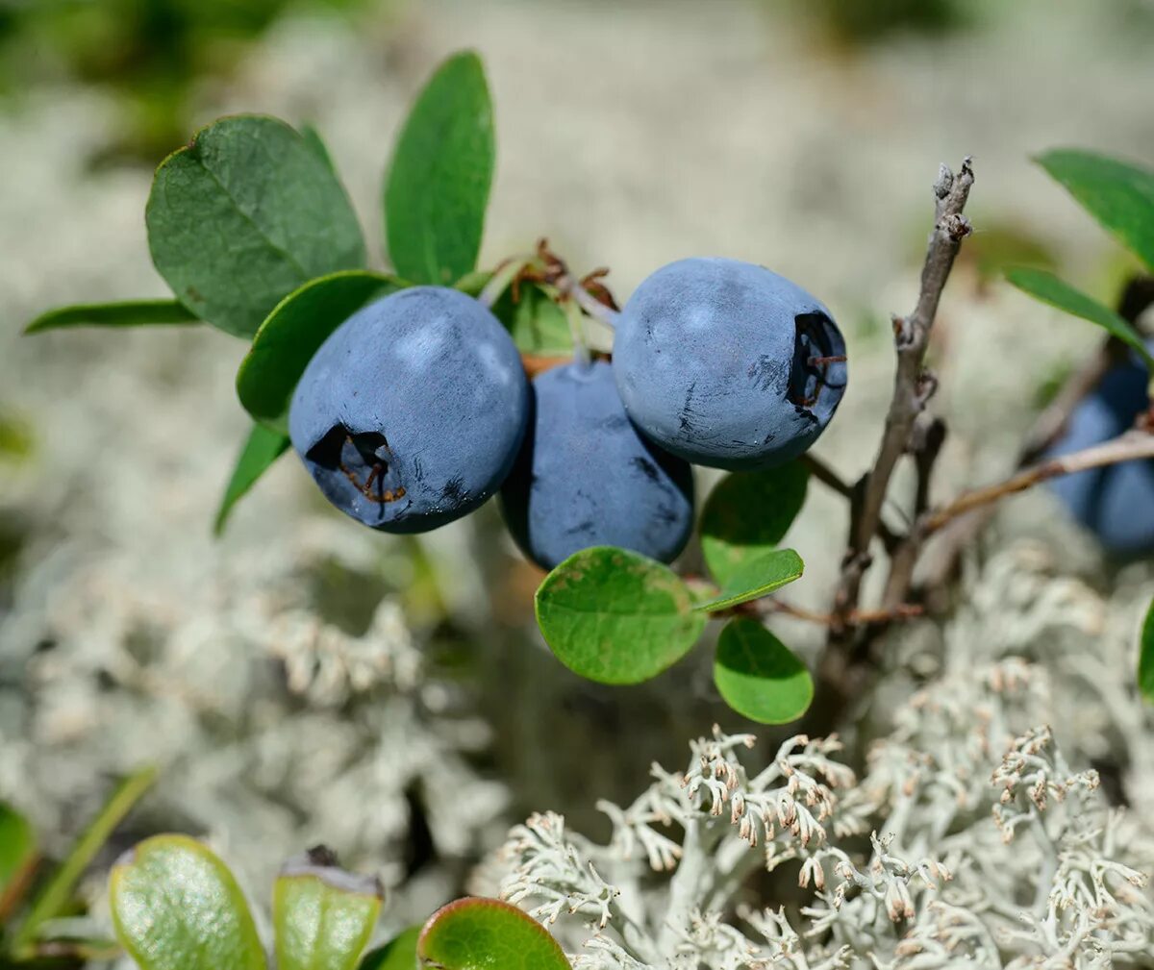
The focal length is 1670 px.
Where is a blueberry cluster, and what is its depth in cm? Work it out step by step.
Pixel: (575, 420)
Edge pixels: (293, 443), (842, 374)
Size in the image = √((842 - 293)² + (443 - 374)²) = 553 px
True size ≈ 2.2 cm
Distance = focal length · true size / size in the image = 1670 · 2.2 / 553 = 6.6 cm
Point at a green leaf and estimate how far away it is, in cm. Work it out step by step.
Pixel: (442, 175)
Edge pixels: (423, 282), (463, 53)
Size in the image = √((463 - 423)² + (282 - 53)²) = 232 px
True size ≈ 1.1 cm
Distance = focal length · true size / size in the image = 1670 · 1.1 / 232 = 7.9 cm
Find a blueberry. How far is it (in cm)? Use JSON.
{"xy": [411, 410], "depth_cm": 6.6}
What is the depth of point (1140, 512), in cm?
9.1
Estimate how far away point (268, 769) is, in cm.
9.9
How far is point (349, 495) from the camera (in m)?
0.07
